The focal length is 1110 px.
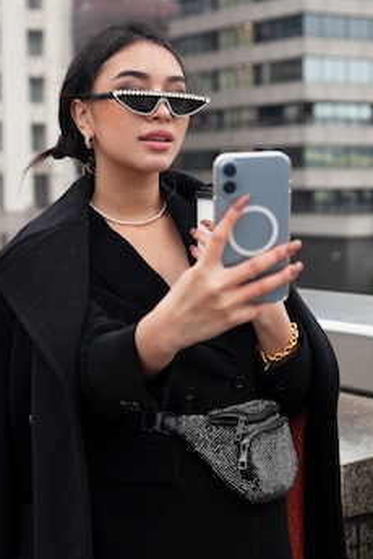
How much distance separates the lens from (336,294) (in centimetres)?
387

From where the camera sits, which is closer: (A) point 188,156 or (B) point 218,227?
(B) point 218,227

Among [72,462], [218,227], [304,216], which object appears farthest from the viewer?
[304,216]

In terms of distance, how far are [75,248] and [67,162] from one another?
73979 mm

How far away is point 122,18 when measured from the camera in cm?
210

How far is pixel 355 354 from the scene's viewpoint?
2970 mm

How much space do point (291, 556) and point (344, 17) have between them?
78013mm

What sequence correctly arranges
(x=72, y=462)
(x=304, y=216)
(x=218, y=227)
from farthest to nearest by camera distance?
(x=304, y=216)
(x=72, y=462)
(x=218, y=227)

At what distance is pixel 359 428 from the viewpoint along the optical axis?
10.5 ft

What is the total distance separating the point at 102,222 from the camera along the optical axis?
6.78 feet

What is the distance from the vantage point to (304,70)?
242ft

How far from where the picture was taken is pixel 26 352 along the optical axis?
203cm

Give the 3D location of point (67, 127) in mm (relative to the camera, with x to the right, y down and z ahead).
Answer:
(-230, -294, 2130)

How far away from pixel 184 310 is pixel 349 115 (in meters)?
75.9

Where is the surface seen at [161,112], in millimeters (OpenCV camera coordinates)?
(-45, -296, 1959)

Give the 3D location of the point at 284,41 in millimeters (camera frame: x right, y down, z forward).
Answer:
(6731, -16340, 75492)

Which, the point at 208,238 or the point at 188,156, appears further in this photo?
the point at 188,156

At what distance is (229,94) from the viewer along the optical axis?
75126 mm

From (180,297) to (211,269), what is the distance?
0.25 ft

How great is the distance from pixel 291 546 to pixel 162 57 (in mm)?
981

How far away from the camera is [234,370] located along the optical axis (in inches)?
77.8

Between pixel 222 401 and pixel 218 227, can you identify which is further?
pixel 222 401

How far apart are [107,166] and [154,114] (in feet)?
0.52
